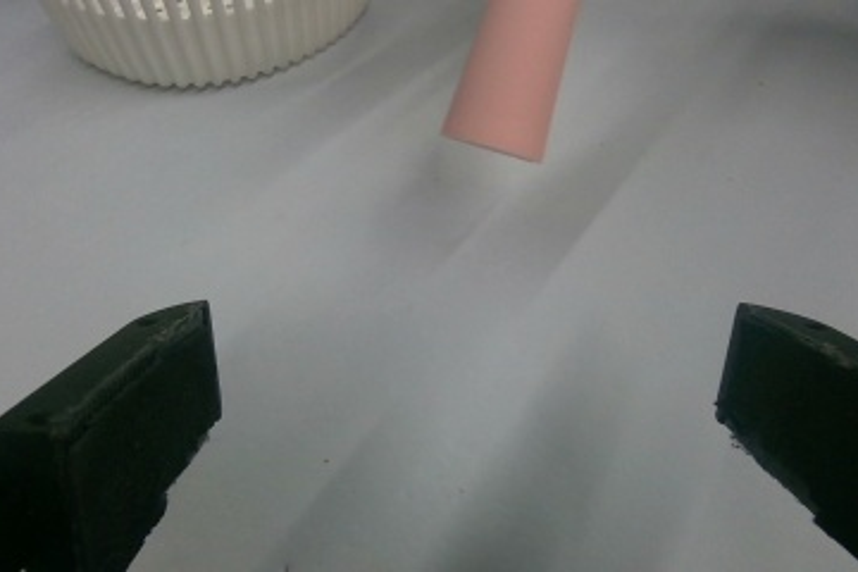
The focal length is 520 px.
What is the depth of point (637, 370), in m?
0.155
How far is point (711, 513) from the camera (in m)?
0.132
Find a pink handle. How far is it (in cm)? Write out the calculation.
Pixel: (513, 72)
Edges: (467, 60), (560, 82)
Span in pixels = sqrt((560 - 467)**2 + (82 - 60)**2) = 96 px
Physical span ~ 2.9 cm
Depth = focal length * physical span / span in pixels = 520 * 2.9 / 96 = 15.7 cm
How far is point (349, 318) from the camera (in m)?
0.160
